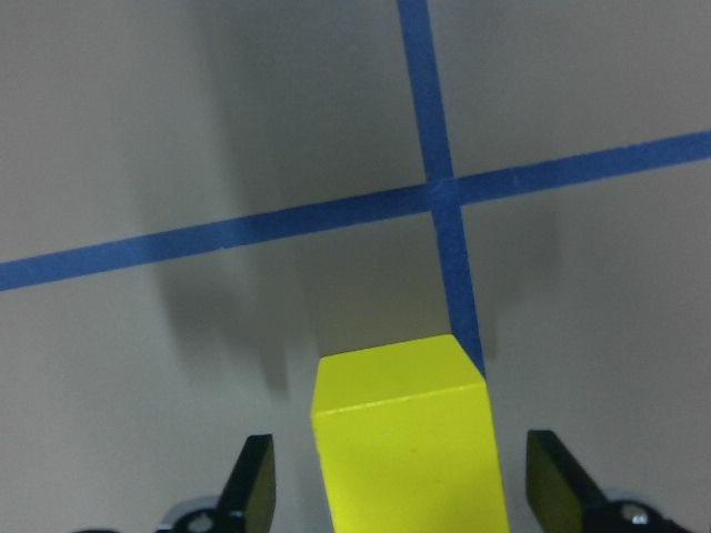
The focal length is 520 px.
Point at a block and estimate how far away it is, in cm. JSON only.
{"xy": [403, 424], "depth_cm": 14.2}
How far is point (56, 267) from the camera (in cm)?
18.4
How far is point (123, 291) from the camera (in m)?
0.185
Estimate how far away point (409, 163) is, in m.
0.180
